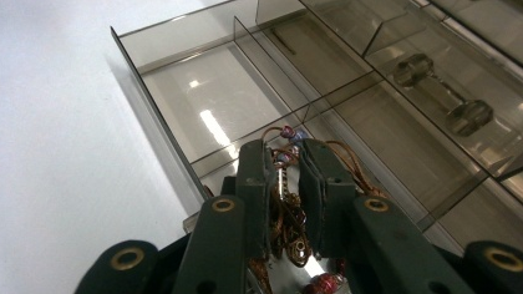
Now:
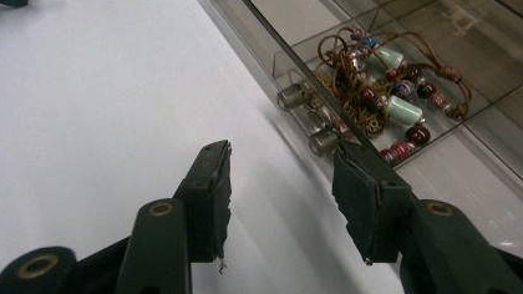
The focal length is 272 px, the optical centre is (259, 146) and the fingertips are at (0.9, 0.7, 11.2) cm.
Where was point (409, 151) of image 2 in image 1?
[336, 286]
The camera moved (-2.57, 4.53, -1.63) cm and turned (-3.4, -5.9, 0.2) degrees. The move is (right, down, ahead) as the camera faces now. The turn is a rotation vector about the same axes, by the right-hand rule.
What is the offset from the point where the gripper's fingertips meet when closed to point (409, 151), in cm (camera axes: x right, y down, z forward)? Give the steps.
In image 1: (336, 286)
Lens distortion: small
Corrected for the turn = (336, 286) rotated by (3.4, 5.9, -0.2) degrees = (365, 270)
Disparity in y = 270 - 151 = 119 px
Pixels from centre = 270 - 146 = 124 px
Depth = (focal length · move down - pixels from centre · move ahead) / disparity = (272 · 4.53 - 124 · (-1.63)) / 119 = (1232.16 - (-202.12)) / 119 = 1434.28 / 119 = 12.1 cm
Right of the camera = (x - centre x) · depth / focal length = (409 - 259) · 12.1 / 272 = 6.7 cm
Down from the camera = (y - centre y) · depth / focal length = (151 - 146) · 12.1 / 272 = 0.2 cm
From the fingertips = (right, down, depth) - fingertips = (6.7, 0.2, 12.1) - (0.9, 0.7, 11.2) = (5.8, -0.5, 0.9) cm
Would the fingertips close on that exact spot? no
